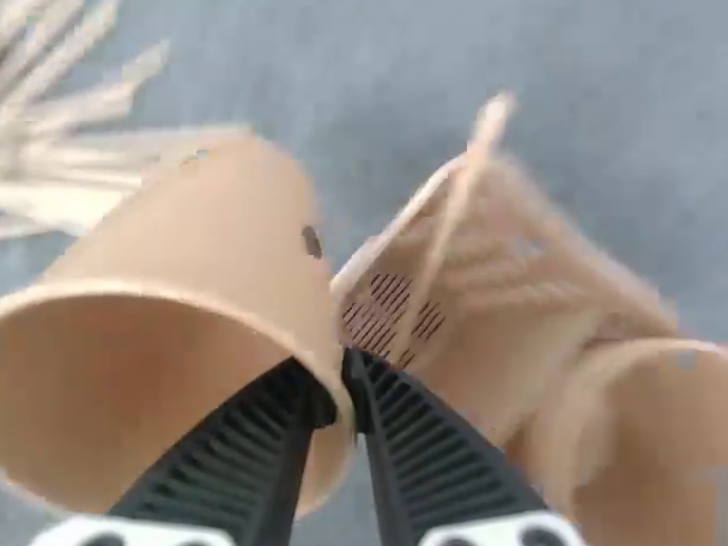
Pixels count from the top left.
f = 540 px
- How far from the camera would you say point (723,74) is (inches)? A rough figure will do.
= 15
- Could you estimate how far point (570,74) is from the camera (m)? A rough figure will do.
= 0.36
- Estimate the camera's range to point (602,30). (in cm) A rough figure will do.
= 37
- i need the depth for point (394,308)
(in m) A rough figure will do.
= 0.33
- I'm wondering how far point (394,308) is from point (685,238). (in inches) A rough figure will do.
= 8
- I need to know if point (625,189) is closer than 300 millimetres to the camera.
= No
